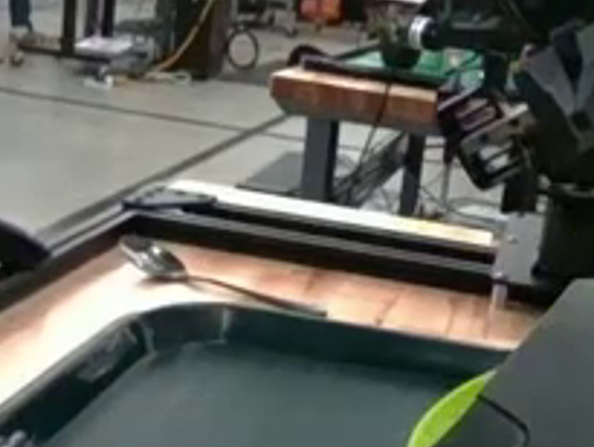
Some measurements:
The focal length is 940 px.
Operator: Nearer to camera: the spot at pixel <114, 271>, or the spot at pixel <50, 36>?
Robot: The spot at pixel <114, 271>, I think.
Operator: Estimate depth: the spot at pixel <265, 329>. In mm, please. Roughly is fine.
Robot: Close to 649 millimetres.
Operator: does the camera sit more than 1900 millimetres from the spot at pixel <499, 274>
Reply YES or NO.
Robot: NO
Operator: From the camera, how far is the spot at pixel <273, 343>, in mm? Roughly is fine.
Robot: I'd say 647 millimetres.
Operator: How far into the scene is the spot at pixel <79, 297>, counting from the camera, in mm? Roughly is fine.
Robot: The depth is 714 millimetres.
